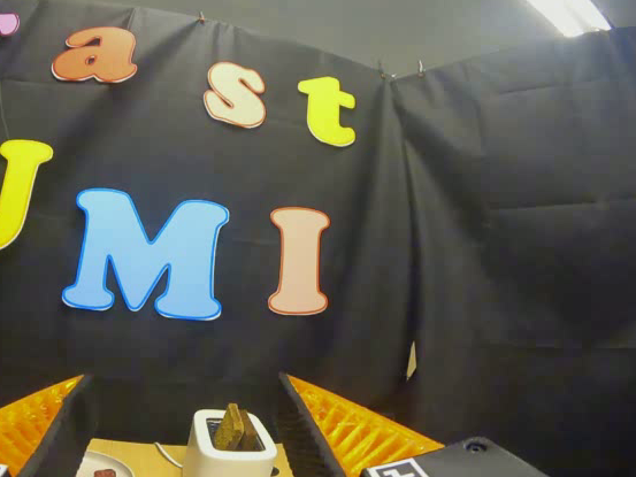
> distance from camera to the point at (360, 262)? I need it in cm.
It's 109.2 cm away.
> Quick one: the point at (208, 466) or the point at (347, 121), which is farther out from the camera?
That would be the point at (347, 121).
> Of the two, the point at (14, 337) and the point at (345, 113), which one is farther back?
The point at (345, 113), I'd say.
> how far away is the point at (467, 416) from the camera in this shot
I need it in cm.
About 82.8 cm from the camera.
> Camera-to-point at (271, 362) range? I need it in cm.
91.7 cm.
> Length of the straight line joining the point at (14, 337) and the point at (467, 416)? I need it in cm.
The distance is about 115.8 cm.
